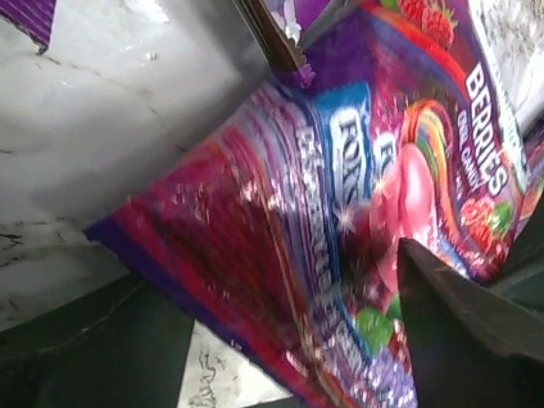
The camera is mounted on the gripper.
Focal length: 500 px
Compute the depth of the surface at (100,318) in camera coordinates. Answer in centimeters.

9.3

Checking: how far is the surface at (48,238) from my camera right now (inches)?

4.7

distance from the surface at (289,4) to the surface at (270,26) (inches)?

0.4

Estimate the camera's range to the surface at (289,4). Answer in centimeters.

11.4

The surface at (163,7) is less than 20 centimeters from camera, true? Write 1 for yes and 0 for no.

1

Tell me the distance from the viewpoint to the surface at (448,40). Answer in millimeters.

144

